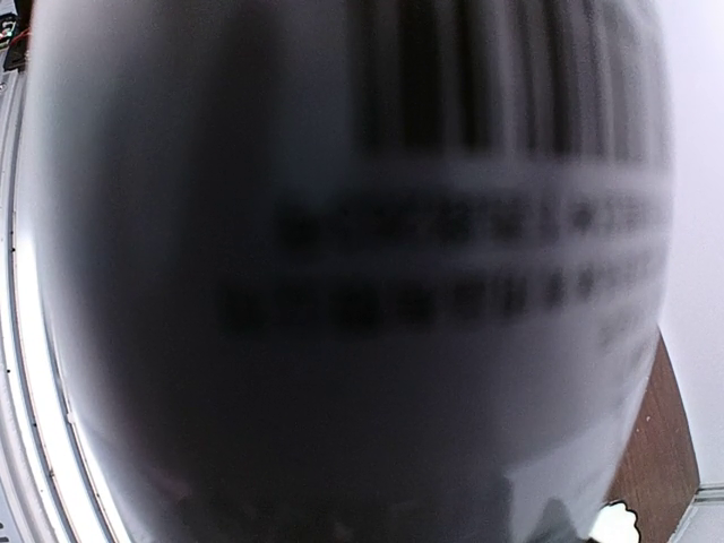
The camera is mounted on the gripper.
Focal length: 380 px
Say how far the spot at (656,347) is from the spot at (623,527). In inches, please. Answer: approx. 11.8 inches
Which is closest to the camera between the spot at (646,507) and the spot at (615,506)? Answer: the spot at (615,506)
Report the depth value at the spot at (678,403). In inches, please. Answer: approx. 17.9 inches
In terms of distance to the camera, which is greater: the spot at (623,527) or the spot at (698,191)? Answer: the spot at (698,191)
What's the depth to the spot at (656,347) (inches)? Answer: approx. 18.7 inches
Give the depth of the spot at (695,355) relative to the camera. In inches, please. Answer: approx. 18.1 inches
Please determine how far apart the spot at (678,403) and the spot at (695,355) are. In inches, please. Answer: approx. 3.3 inches
